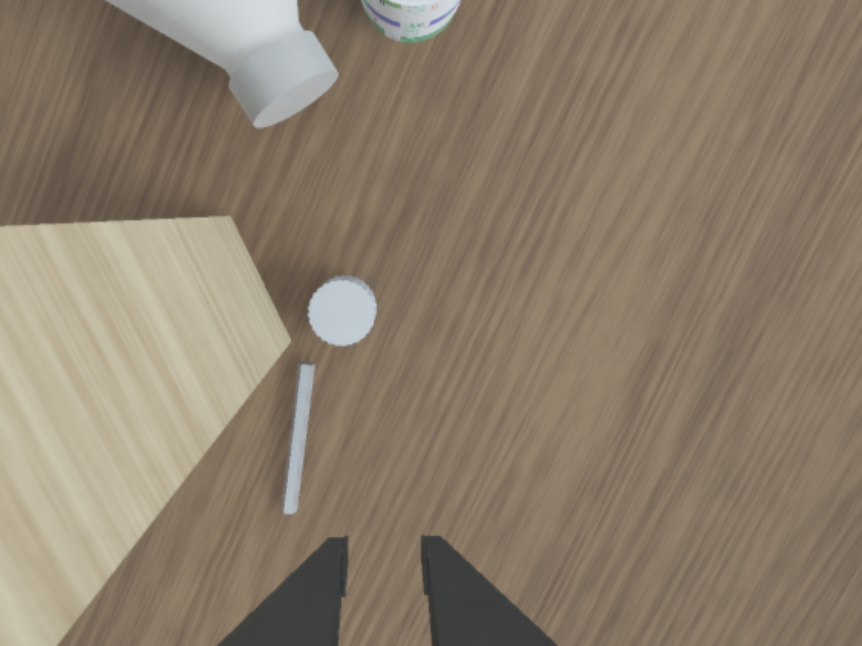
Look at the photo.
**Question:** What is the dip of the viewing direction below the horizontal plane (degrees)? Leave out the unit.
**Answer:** 79

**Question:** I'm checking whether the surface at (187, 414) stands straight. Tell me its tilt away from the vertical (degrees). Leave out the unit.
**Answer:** 0

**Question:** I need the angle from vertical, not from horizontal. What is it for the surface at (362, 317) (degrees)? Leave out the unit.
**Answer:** 90

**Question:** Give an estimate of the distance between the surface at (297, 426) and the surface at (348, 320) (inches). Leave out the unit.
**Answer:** 2

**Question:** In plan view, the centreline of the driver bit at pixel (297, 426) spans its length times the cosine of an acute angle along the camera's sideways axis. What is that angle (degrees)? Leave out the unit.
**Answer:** 82

